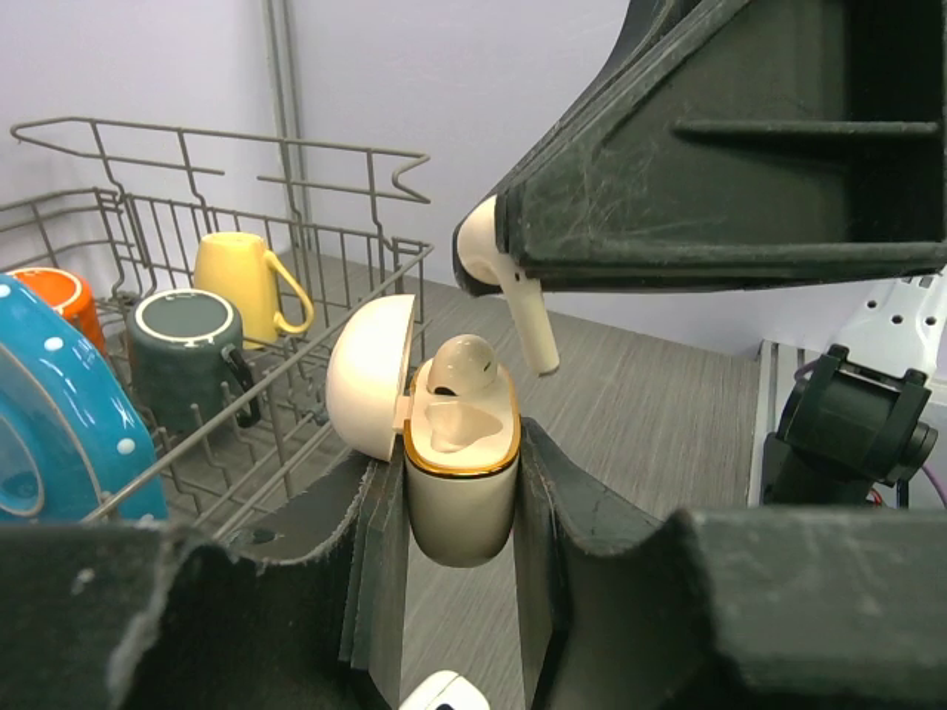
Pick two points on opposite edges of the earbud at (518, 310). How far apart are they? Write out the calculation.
Real size ≈ 3.2 cm
Opposite edges: (469, 214), (551, 372)
Size in pixels = √((551 - 469)² + (372 - 214)²) = 178 px
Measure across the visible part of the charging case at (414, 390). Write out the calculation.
Real size ≈ 5.2 cm
Opposite edges: (357, 311), (511, 525)
Size in pixels = √((511 - 357)² + (525 - 311)²) = 264 px
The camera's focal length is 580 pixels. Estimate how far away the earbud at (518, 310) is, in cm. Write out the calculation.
Depth = focal length × real size / size in pixels = 580 × 3.2 / 178 = 10.4 cm
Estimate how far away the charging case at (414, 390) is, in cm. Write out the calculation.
Depth = focal length × real size / size in pixels = 580 × 5.2 / 264 = 11.4 cm
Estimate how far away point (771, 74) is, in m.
0.102
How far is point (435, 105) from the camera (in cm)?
77.3
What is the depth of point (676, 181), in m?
0.096
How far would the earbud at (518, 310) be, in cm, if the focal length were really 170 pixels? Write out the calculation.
Depth = focal length × real size / size in pixels = 170 × 3.2 / 178 = 3.1 cm
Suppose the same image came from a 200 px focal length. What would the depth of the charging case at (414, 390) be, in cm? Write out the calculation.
Depth = focal length × real size / size in pixels = 200 × 5.2 / 264 = 3.9 cm
